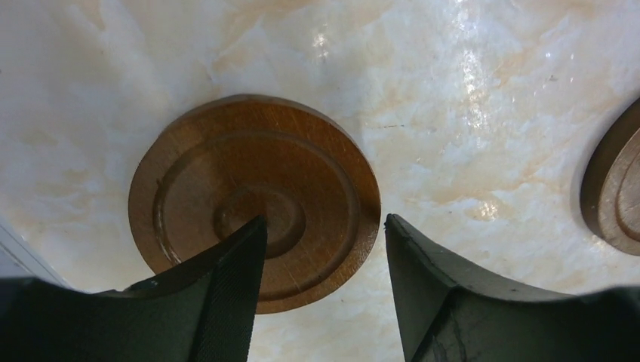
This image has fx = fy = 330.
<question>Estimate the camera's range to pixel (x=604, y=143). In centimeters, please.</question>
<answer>It's roughly 16.1 cm from the lens.</answer>
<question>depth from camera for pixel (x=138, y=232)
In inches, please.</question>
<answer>That's 5.5 in.</answer>
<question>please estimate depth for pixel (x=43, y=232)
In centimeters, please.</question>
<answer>Roughly 14.4 cm from the viewpoint.</answer>
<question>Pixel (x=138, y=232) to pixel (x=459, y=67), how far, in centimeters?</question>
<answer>roughly 15.4 cm</answer>
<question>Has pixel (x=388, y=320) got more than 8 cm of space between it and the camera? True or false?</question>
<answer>True.</answer>
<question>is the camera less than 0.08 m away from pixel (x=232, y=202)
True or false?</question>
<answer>False.</answer>
